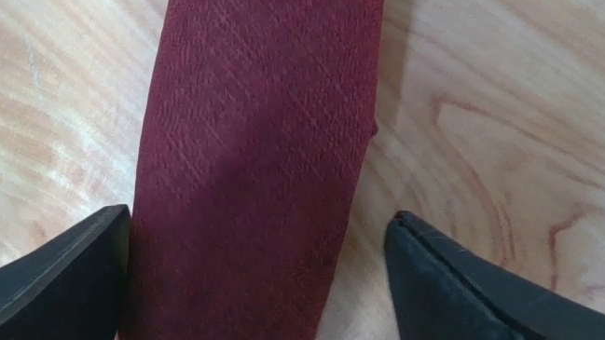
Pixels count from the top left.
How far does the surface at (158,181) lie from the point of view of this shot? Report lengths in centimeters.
13.3

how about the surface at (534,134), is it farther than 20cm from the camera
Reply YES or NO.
NO

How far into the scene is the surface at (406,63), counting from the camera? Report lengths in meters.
0.148

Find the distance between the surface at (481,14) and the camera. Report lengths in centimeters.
14.2

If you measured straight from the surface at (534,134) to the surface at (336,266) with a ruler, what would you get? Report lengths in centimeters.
5.9

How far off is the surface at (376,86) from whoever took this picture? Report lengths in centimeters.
14.4

